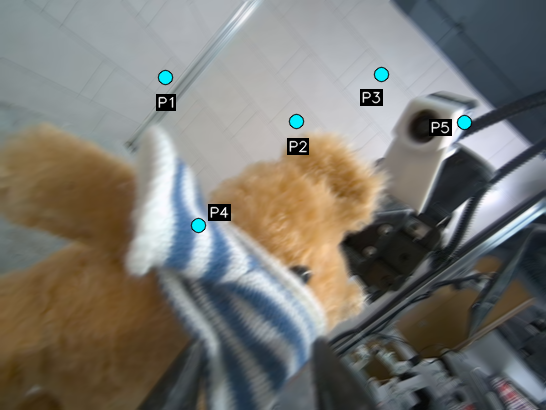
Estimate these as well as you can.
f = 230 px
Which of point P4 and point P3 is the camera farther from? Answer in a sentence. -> Point P3 lies farther out.
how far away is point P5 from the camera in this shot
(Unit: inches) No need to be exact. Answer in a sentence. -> The camera is 7 in from point P5.
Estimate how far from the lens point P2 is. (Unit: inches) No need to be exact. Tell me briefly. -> Close to 32 in.
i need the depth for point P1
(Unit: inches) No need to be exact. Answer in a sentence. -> Its depth is about 31 in.
